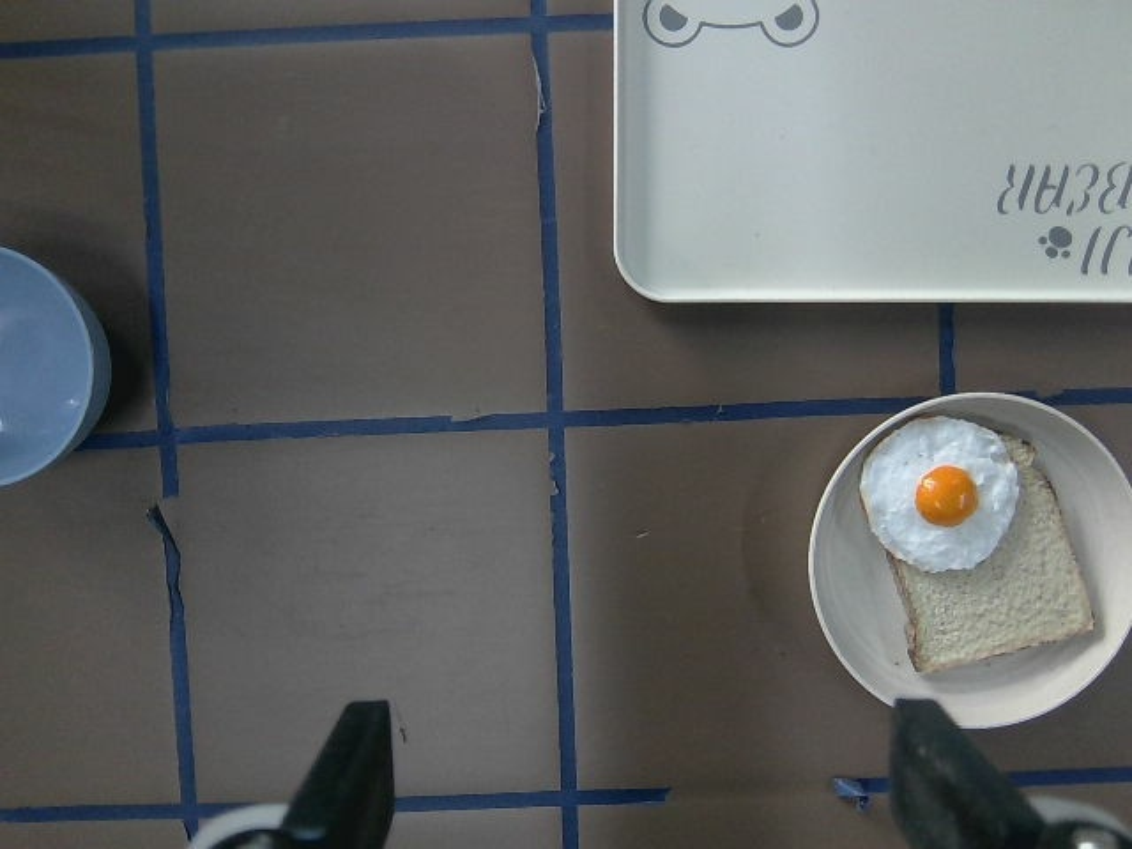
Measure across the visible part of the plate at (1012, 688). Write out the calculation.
Real span ≈ 19.8 cm
Edges: (970, 393), (970, 727)
Apparent span = 727 − 393 = 334 px
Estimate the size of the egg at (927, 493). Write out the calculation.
Real span ≈ 9.1 cm
Edges: (860, 493), (1017, 493)
Apparent span = 1017 − 860 = 157 px
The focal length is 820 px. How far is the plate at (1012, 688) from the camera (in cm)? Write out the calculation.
Distance = focal length × real span ÷ apparent span = 820 × 19.8 ÷ 334 = 48.6 cm
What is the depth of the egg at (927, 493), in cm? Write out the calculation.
Distance = focal length × real span ÷ apparent span = 820 × 9.1 ÷ 157 = 47.5 cm
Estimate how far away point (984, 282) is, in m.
0.495
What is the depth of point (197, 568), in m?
0.508
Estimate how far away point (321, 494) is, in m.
0.505
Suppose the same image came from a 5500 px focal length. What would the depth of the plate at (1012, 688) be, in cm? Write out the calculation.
Distance = focal length × real span ÷ apparent span = 5500 × 19.8 ÷ 334 = 326.0 cm
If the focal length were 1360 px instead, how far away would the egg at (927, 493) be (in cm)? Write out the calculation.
Distance = focal length × real span ÷ apparent span = 1360 × 9.1 ÷ 157 = 78.8 cm
